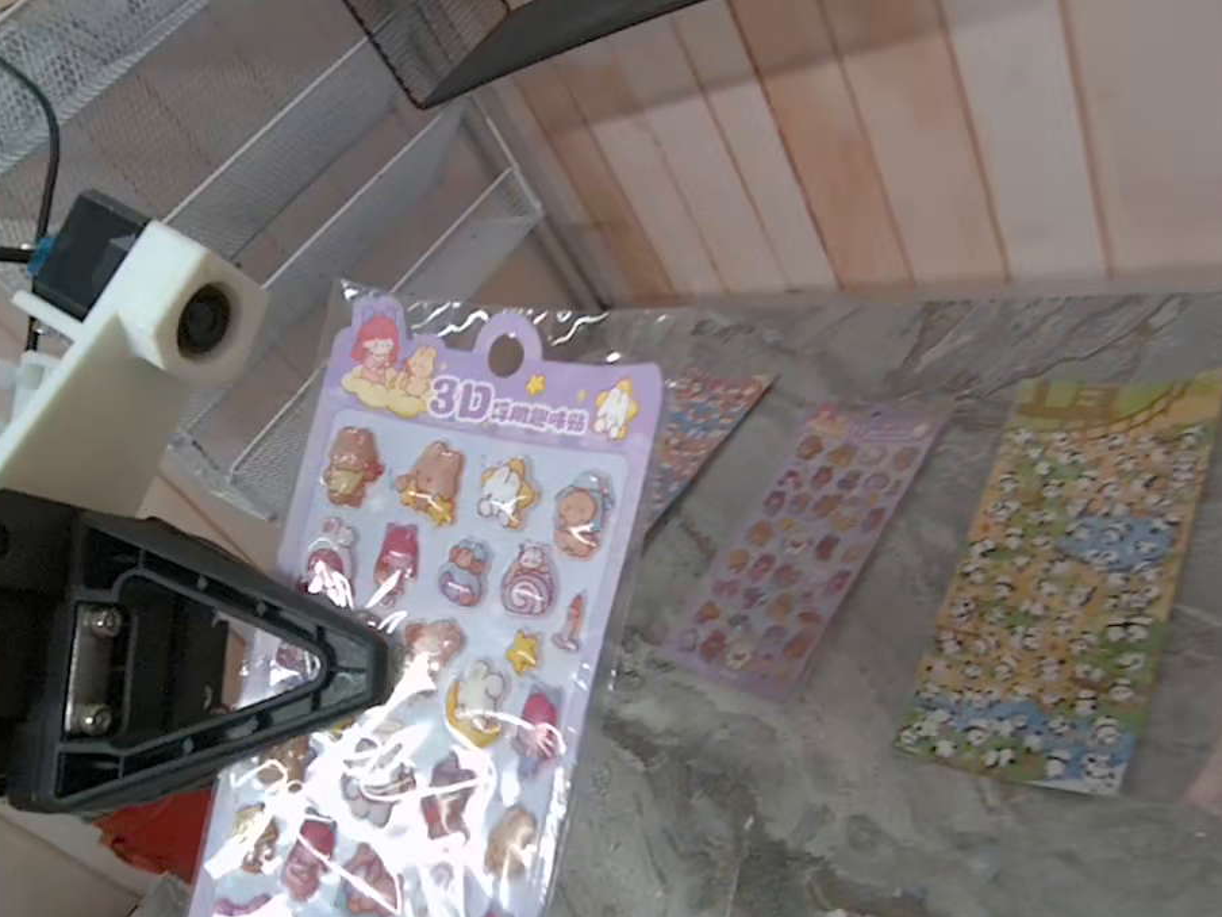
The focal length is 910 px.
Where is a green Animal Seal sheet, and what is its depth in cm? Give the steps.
Pixel: (1037, 678)
Edges: (971, 533), (1174, 595)
Span in pixels = √((1174 − 971)² + (595 − 533)²) = 212 px
True span ≈ 9.7 cm
Depth = focal length × true span ÷ span in pixels = 910 × 9.7 ÷ 212 = 41.6 cm
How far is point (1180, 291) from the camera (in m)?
0.504
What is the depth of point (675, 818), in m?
0.469
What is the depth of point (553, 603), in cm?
20.3
